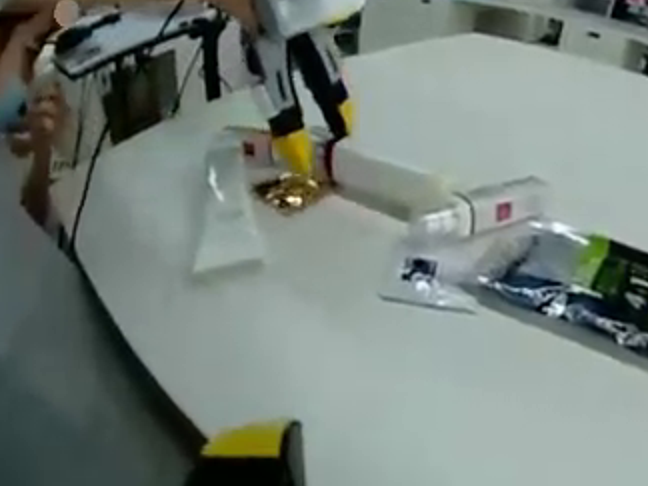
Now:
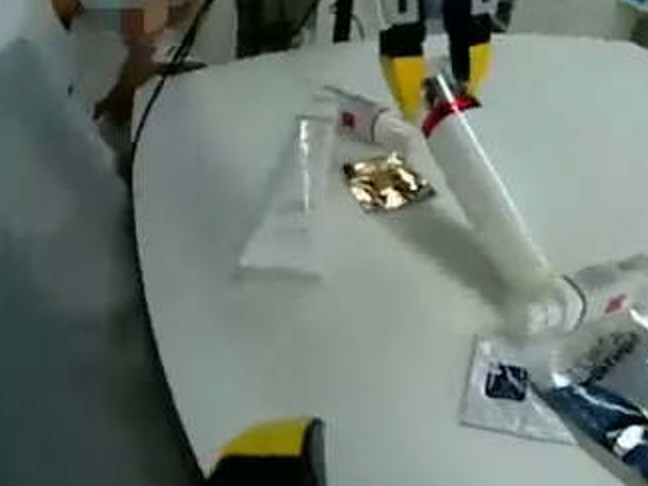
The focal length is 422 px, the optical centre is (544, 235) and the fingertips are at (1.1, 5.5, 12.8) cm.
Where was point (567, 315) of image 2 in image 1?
[461, 218]
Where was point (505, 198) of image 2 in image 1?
[391, 162]
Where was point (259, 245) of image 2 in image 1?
[204, 253]
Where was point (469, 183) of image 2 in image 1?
[359, 164]
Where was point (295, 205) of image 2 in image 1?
[226, 214]
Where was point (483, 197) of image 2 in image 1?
[372, 167]
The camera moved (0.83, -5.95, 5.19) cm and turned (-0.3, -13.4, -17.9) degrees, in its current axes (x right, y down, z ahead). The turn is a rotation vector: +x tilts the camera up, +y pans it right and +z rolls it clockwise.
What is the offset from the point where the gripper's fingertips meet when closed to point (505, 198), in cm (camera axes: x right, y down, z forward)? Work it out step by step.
Match in image 1: (391, 162)
Lens distortion: too large to triangulate
Depth by eye ≈ 25.8 cm
Right of the camera = (x − centre x) × depth / focal length = (505 − 544) × 25.8 / 422 = -2.4 cm
Down from the camera = (y − centre y) × depth / focal length = (198 − 235) × 25.8 / 422 = -2.3 cm
From the fingertips = (right, down, depth) − fingertips = (-2.4, -2.3, 25.8) − (1.1, 5.5, 12.8) = (-3.5, -7.8, 13.0) cm
Is that point where the fingertips would close? no
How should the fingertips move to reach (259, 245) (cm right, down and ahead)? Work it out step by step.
Match in image 1: (204, 253)
Lens distortion: too large to triangulate
Depth by eye ≈ 21.8 cm
Right of the camera ≈ -17.7 cm
Down from the camera ≈ 0.6 cm
From the fingertips = (right, down, depth) − fingertips = (-17.7, 0.6, 21.8) − (1.1, 5.5, 12.8) = (-18.8, -4.9, 9.0) cm
Is that point where the fingertips would close? no
